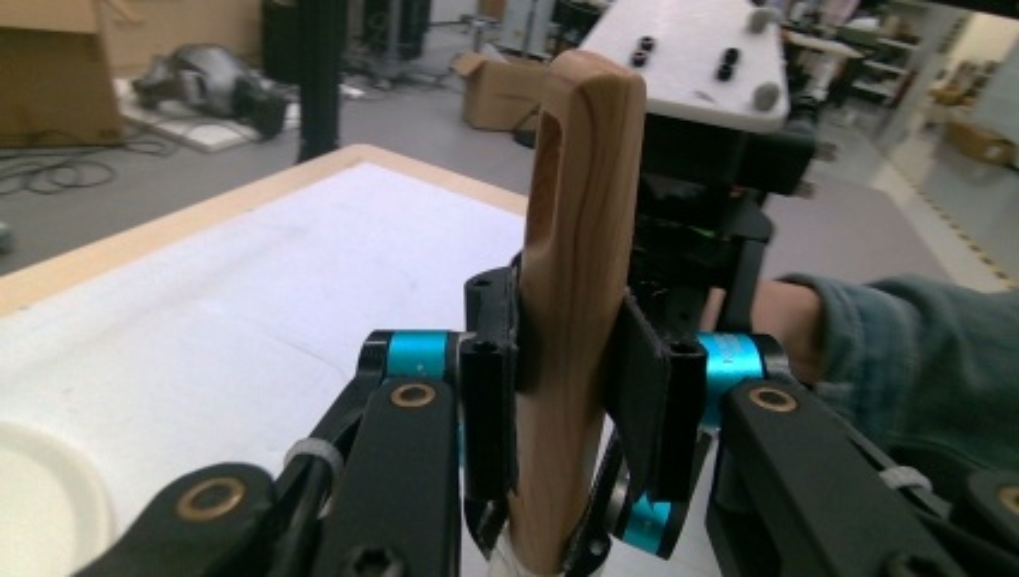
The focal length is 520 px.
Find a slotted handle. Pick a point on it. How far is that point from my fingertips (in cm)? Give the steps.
Where the fingertips would meet: pixel (554, 322), depth ≈ 11.4 cm
Slotted handle: pixel (582, 181), depth ≈ 7.8 cm
Ahead = object depth − fingertip depth = 7.8 − 11.4 = -3.6 cm
Right of the fingertips ≈ 0.1 cm
Down from the fingertips ≈ -2.3 cm
Distance = √(ahead² + right² + down²) = √((-3.6)² + 0.1² + (-2.3)²) = 4.3 cm
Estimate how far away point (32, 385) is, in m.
0.307
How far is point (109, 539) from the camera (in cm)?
23.9
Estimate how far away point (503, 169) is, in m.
2.534
